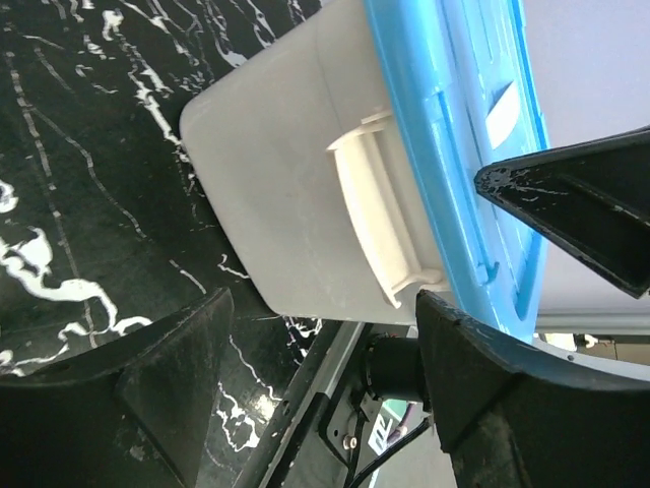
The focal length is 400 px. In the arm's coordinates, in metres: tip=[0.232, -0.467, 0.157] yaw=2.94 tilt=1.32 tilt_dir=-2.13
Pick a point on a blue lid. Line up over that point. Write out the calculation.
Blue lid: at (483, 246)
Where the gripper would land: (128, 317)
Error right in the image ≈ 0.069 m
Error up in the image ≈ 0.029 m
Image right, in the arm's axes = (cos(yaw), sin(yaw)) = (cos(2.94), sin(2.94)) = (-0.980, 0.200)
Image up, in the arm's axes = (-sin(yaw), cos(yaw)) = (-0.200, -0.980)
Move = error right × image right + error up × image up = 0.069 × (-0.980, 0.200) + 0.029 × (-0.200, -0.980) = (-0.073, -0.015) m
New position = tip + move = (0.232, -0.467) + (-0.073, -0.015) = (0.159, -0.482) m
Length of the move = √((-0.073)² + (-0.015)²) = 0.075 m
Lined up before the move (within 0.02 m)? 0.075 ≥ 0.02, so no
